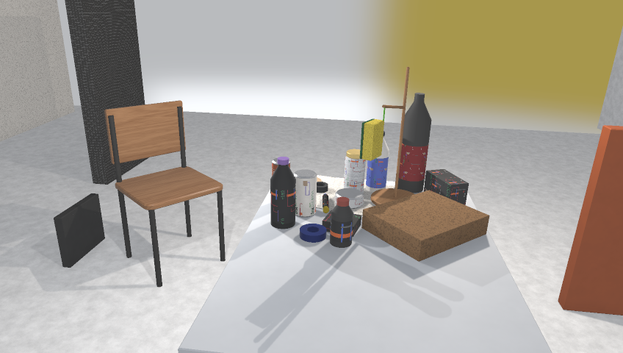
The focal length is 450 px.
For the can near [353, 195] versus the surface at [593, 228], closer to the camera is the can near [353, 195].
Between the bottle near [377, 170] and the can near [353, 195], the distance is 15.0 centimetres.
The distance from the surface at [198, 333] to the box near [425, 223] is 59.7 centimetres.
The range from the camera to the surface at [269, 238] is 113.7 centimetres.
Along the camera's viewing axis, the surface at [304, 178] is 121.4 centimetres out.
